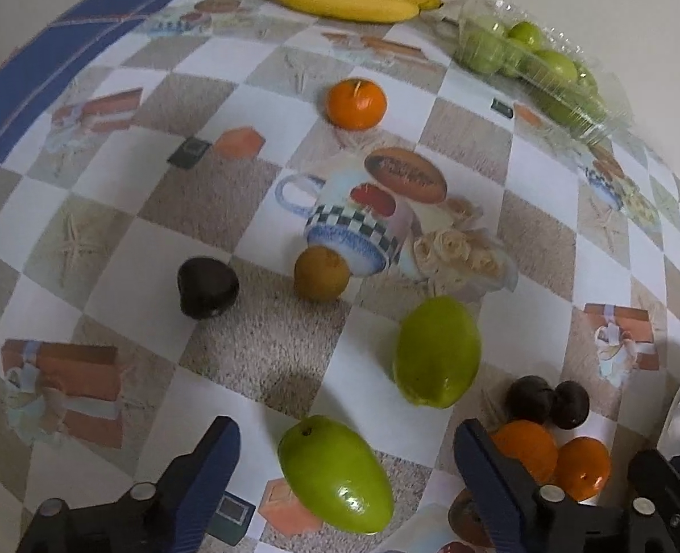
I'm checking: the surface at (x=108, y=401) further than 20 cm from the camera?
nope
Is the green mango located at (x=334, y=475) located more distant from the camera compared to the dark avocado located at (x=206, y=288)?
nope
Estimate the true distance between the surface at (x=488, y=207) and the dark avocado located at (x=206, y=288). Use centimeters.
about 17.3 cm
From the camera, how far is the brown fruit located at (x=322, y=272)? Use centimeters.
about 15.5 cm
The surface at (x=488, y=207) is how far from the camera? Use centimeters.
about 20.9 cm
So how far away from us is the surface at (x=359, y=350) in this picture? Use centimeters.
about 16.5 cm
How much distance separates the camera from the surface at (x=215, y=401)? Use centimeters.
about 14.6 cm
